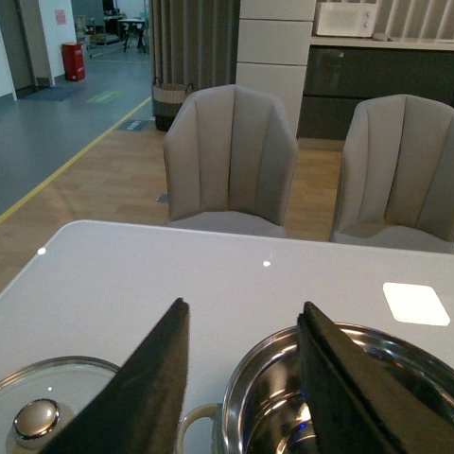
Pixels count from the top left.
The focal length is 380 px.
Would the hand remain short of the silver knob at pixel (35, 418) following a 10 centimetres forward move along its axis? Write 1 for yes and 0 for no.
1
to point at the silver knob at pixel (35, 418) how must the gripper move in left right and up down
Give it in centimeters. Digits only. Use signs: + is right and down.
-18.1, 27.8
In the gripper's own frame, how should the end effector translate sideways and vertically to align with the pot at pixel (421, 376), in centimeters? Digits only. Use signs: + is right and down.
19.3, 22.5
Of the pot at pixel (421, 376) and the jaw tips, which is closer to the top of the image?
the jaw tips
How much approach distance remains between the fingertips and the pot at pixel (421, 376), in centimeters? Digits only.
16.0
